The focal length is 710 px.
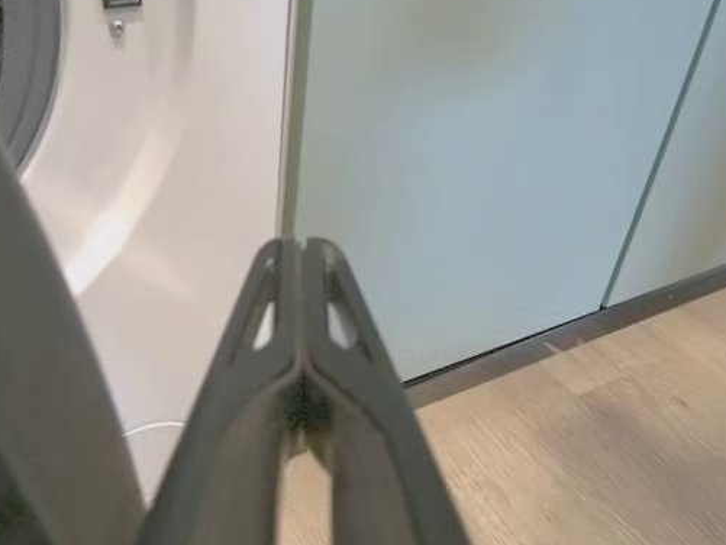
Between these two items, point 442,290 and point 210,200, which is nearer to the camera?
point 210,200

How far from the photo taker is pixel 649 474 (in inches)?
30.46

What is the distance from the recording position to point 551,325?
2.607 ft

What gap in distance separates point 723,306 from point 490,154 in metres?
0.595

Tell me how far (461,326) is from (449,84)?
0.892 feet

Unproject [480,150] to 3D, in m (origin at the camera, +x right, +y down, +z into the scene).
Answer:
(0.090, -0.095, 0.555)

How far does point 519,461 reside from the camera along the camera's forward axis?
0.768m

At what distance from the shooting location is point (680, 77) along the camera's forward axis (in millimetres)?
640

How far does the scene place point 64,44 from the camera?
35.4 cm

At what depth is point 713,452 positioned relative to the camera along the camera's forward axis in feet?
2.648

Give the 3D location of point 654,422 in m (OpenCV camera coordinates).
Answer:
(0.314, 0.160, 0.832)

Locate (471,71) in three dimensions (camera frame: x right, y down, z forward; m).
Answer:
(0.077, -0.142, 0.499)

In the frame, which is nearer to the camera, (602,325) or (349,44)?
(349,44)

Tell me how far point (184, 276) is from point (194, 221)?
44 mm

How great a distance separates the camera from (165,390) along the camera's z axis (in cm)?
53.1

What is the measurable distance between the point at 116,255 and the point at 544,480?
50.2 centimetres

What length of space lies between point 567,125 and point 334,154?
0.739 ft

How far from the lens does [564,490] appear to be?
74.6cm

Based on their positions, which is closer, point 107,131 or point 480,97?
point 107,131

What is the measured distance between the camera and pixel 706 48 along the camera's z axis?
0.635m

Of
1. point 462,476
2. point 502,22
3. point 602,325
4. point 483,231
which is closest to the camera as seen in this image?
point 502,22

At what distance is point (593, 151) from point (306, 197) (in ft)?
0.950

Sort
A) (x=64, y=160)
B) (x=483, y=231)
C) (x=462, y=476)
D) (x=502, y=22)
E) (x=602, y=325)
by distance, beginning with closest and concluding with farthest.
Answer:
(x=64, y=160)
(x=502, y=22)
(x=483, y=231)
(x=462, y=476)
(x=602, y=325)
